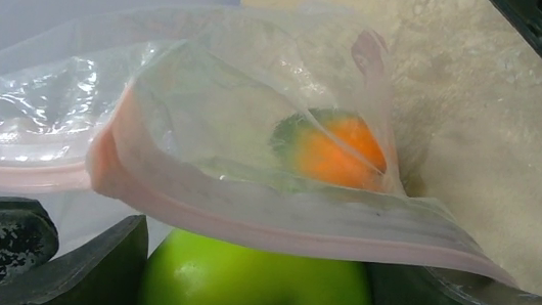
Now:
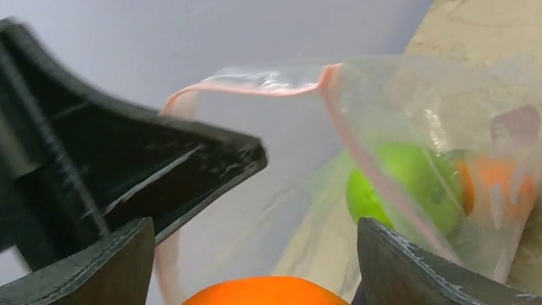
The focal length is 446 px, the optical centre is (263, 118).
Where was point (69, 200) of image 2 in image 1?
moved
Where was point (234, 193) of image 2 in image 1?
[73, 233]
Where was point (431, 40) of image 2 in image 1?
[255, 13]
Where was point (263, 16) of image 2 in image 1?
[57, 16]
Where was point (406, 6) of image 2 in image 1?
out of view
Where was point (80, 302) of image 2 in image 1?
on the gripper
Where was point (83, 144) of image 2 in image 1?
out of view
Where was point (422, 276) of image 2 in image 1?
on the gripper
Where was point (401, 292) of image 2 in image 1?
on the gripper
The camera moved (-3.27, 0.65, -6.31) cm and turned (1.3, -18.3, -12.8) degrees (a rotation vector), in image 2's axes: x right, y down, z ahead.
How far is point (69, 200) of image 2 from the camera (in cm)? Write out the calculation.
Same point in image 1: it moved, so can't triangulate
Depth by eye: about 15.8 cm
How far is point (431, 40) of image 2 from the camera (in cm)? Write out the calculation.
Same point in image 1: (255, 13)
Lens distortion: small
Without the rotation = (255, 13) rotated by (-1.3, 18.3, 12.8) degrees = (424, 36)
Parallax in x = 424 - 431 = -7 px, too small to triangulate
Depth by eye: about 57.9 cm
